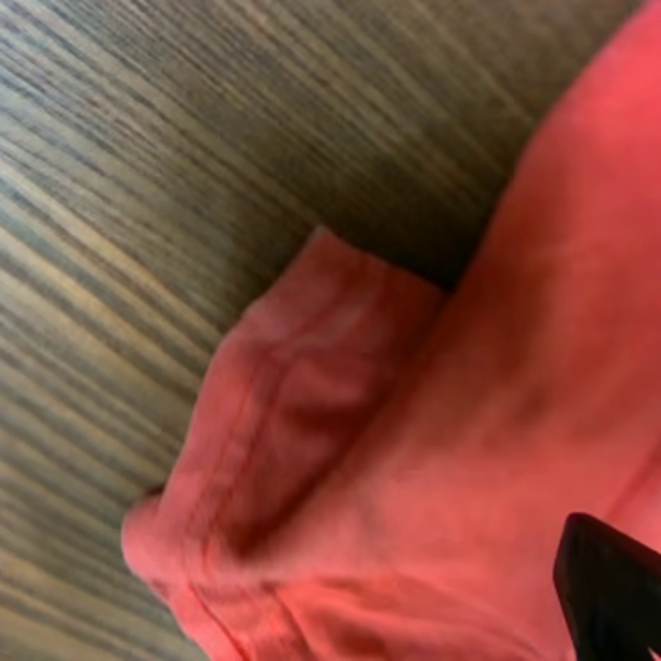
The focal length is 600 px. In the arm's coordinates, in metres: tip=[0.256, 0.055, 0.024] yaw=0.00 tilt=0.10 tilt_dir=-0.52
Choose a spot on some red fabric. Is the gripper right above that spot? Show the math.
Red fabric: at (628, 382)
Going straight down, the gripper lands at: (261, 407)
Gap right in the picture ≈ 0.081 m
Gap up in the picture ≈ 0.003 m
Picture right, in the arm's axes = (cos(yaw), sin(yaw)) = (cos(0.00), sin(0.00)) = (1.000, 0.000)
Picture up, in the arm's axes = (-sin(yaw), cos(yaw)) = (0.000, 1.000)
Move = gap right × picture right + gap up × picture up = 0.081 × (1.000, 0.000) + 0.003 × (0.000, 1.000) = (0.081, 0.003) m
Goal = tip + move = (0.256, 0.055) + (0.081, 0.003) = (0.337, 0.058) m
Length of the move = √(0.081² + 0.003²) = 0.081 m
Lined up (within 0.02 m)? 0.081 ≥ 0.02, so no
